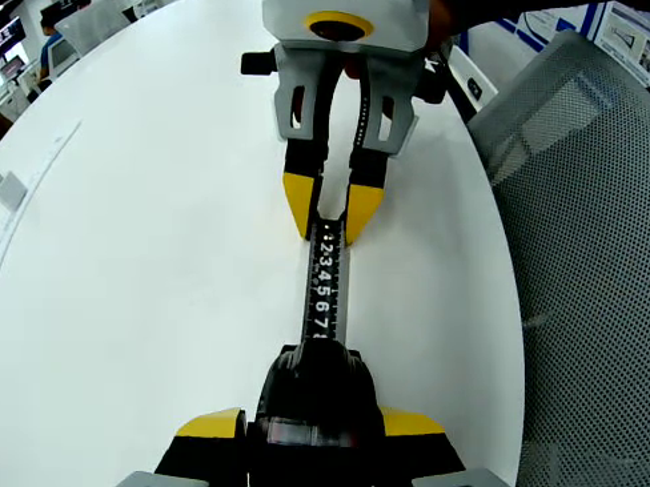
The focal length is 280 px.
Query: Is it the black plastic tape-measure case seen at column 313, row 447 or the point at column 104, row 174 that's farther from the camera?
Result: point at column 104, row 174
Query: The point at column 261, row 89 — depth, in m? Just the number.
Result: 0.311
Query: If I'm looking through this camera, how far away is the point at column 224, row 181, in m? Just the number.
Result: 0.229
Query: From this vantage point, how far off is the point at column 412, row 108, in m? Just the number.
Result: 0.146
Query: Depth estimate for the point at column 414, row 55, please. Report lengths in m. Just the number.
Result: 0.128
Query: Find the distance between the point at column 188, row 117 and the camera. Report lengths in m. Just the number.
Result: 0.283
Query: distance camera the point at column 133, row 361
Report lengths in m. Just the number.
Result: 0.151
